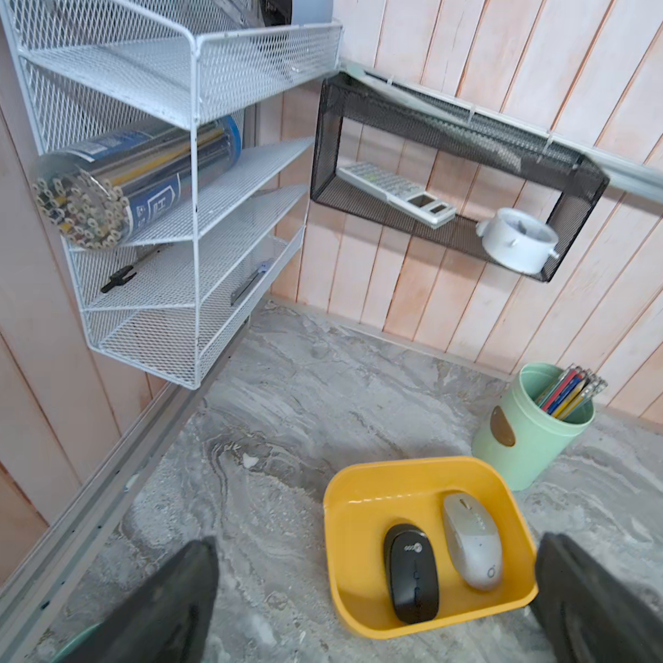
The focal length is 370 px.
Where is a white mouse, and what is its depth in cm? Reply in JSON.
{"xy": [473, 540], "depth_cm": 43.4}
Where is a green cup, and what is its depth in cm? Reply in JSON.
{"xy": [521, 438], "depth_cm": 48.2}
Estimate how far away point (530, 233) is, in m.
0.475
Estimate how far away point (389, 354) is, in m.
0.675
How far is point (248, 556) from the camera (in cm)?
41.0
